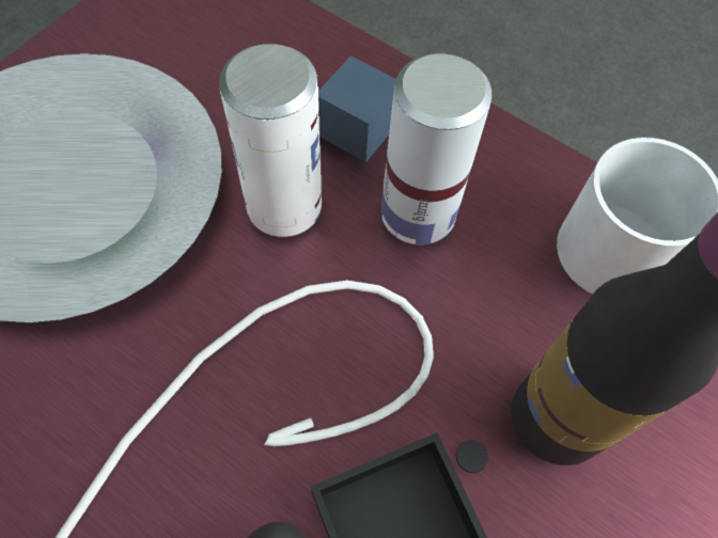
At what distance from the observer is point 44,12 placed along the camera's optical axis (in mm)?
1820

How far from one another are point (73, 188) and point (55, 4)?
5.325ft

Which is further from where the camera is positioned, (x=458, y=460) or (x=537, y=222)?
(x=537, y=222)

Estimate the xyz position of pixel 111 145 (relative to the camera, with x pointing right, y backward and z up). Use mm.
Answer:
(-182, -501, 91)

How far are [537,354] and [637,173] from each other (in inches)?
5.46

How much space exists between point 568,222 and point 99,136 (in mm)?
343

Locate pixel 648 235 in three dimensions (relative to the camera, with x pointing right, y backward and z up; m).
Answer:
(0.203, -0.480, 0.024)

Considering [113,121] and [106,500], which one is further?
[113,121]

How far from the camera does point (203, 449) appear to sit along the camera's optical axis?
16.03 inches

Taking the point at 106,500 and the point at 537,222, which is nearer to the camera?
the point at 106,500

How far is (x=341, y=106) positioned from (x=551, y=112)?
4.482ft

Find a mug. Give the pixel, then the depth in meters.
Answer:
(645,203), 0.474 meters

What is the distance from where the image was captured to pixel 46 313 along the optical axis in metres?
0.428

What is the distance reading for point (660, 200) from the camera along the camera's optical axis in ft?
1.516

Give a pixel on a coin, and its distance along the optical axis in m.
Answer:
[472, 456], 0.408 m

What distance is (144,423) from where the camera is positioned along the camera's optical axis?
409mm

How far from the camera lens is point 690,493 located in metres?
0.404

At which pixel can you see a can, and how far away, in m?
[275, 136], 0.372 m

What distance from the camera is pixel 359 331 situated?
445 mm

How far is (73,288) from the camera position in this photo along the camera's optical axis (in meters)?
0.440
